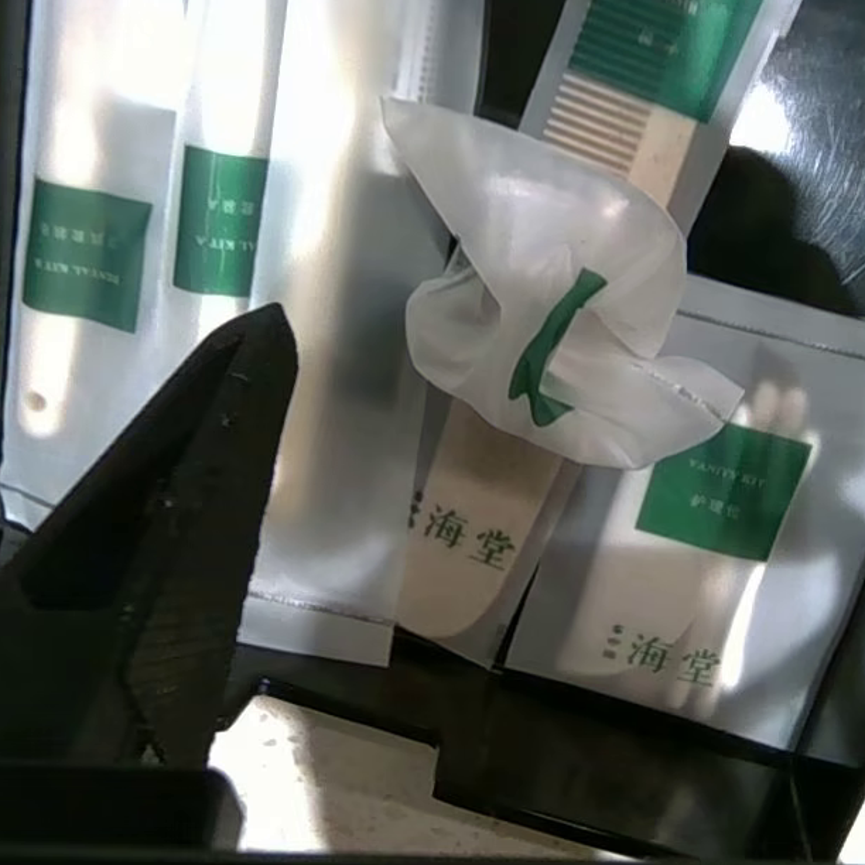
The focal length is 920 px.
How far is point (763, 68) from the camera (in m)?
0.171
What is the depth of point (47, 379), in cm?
20.0
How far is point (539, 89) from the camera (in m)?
0.175
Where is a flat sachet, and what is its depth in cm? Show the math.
Pixel: (717, 503)
Opposite edges: (646, 705), (809, 307)
Size in the image = √((809 - 646)² + (705 - 307)²) = 430 px
Physical size ≈ 9.4 cm
Depth = focal length · physical size / size in the image = 920 · 9.4 / 430 = 20.1 cm
